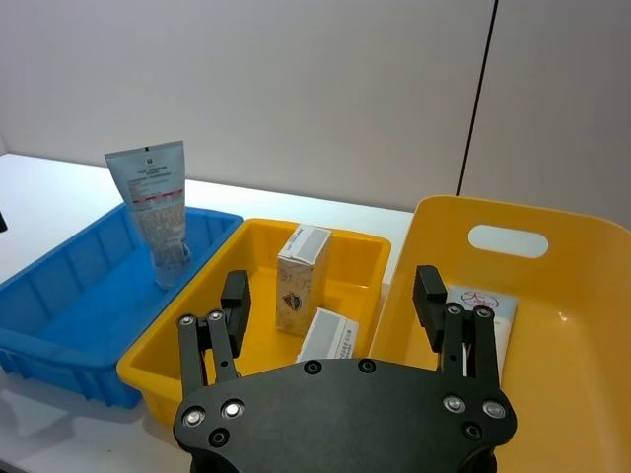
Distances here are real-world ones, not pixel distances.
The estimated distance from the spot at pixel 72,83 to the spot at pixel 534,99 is 0.714 metres.
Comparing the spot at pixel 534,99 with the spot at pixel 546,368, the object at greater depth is the spot at pixel 534,99.
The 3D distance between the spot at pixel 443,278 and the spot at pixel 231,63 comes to 0.411 metres.
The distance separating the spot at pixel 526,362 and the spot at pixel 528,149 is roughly 0.270 metres.
